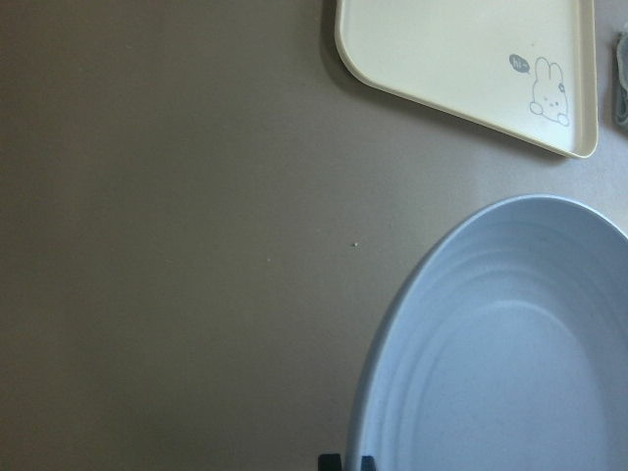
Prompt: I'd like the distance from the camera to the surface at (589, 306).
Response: Looks like 23 cm.

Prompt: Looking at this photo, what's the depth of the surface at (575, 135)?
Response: It's roughly 44 cm from the lens.

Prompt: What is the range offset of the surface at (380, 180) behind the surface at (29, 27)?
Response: About 9 cm.

